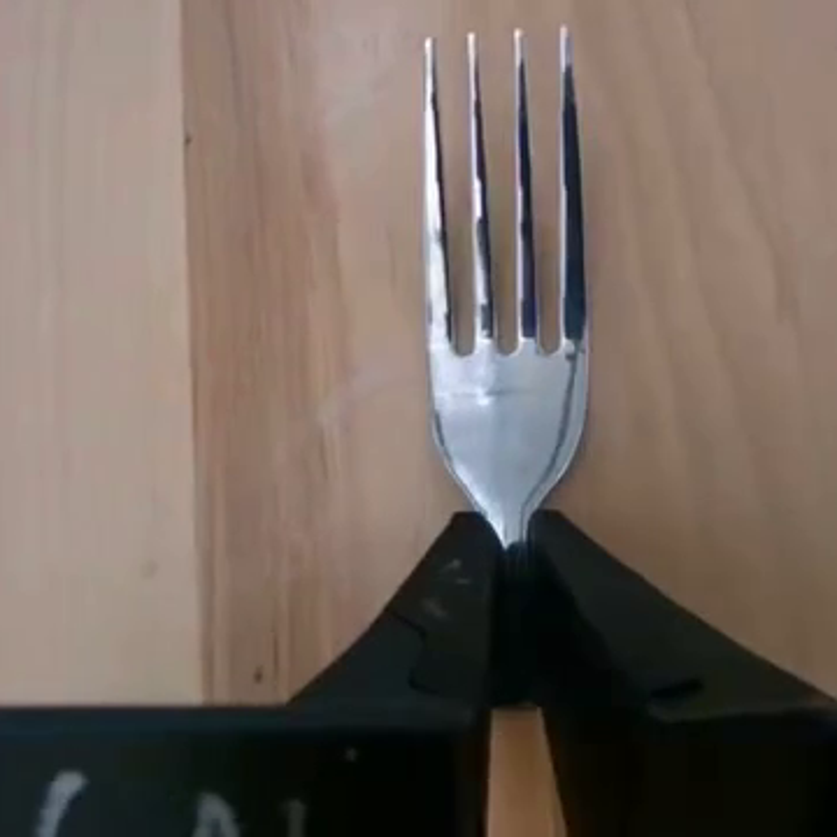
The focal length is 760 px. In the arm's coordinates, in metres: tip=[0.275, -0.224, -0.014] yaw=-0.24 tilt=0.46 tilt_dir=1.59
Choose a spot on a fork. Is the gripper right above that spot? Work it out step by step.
Fork: at (505, 394)
Spot straight below the gripper: (501, 555)
Error right in the image ≈ 0.000 m
Error up in the image ≈ 0.024 m
Image right, in the arm's axes = (cos(yaw), sin(yaw)) = (cos(-0.24), sin(-0.24)) = (0.971, -0.238)
Image up, in the arm's axes = (-sin(yaw), cos(yaw)) = (0.238, 0.971)
Move = error right · image right + error up · image up = 0.000 · (0.971, -0.238) + 0.024 · (0.238, 0.971) = (0.006, 0.023) m
Goal = tip + move = (0.275, -0.224) + (0.006, 0.023) = (0.281, -0.201) m
Distance to move = √(0.006² + 0.023²) = 0.024 m
Lined up (within 0.02 m)? 0.024 ≥ 0.02, so no
